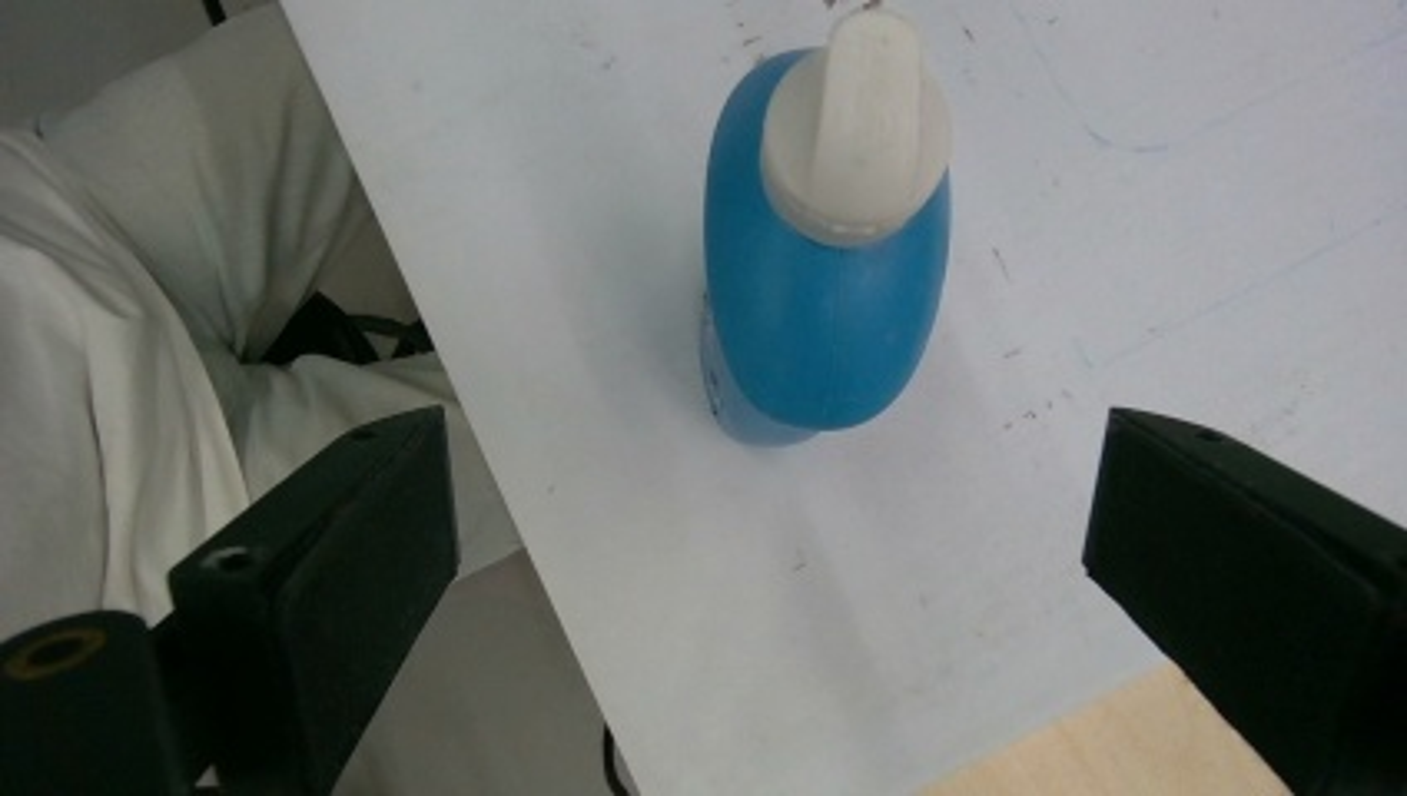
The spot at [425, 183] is 0.000 m above the work surface.
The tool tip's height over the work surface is 0.196 m.
